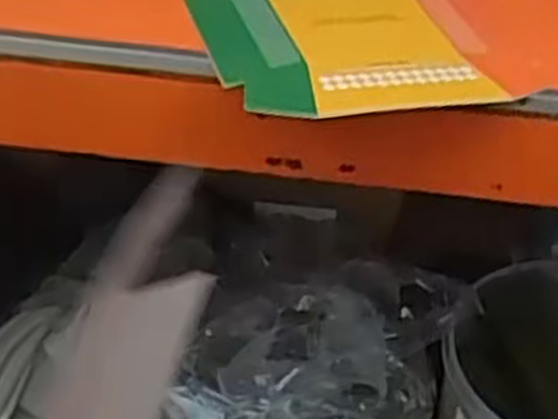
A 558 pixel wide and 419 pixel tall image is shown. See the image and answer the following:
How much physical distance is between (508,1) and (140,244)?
0.500 metres

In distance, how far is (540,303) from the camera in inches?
43.69

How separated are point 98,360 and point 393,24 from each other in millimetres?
620

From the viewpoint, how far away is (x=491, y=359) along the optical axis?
111.6 centimetres

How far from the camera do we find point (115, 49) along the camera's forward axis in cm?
50.0

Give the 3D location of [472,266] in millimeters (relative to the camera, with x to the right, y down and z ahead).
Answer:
(229, 68, 1102)

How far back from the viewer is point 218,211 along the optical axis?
102.4 cm

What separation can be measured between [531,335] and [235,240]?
378 mm

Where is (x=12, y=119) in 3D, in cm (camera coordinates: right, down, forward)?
(-14.9, -4.9, 53.1)

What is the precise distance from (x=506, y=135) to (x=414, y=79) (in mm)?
60

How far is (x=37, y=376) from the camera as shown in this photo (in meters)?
1.017

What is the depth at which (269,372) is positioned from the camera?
85.1 cm

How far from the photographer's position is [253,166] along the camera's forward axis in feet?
1.777

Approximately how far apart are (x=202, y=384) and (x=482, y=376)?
1.309ft

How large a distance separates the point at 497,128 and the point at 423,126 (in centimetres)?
3.9

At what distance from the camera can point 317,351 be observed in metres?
0.885

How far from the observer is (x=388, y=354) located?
0.905 meters

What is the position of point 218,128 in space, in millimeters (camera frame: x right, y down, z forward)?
(-33, -43, 513)
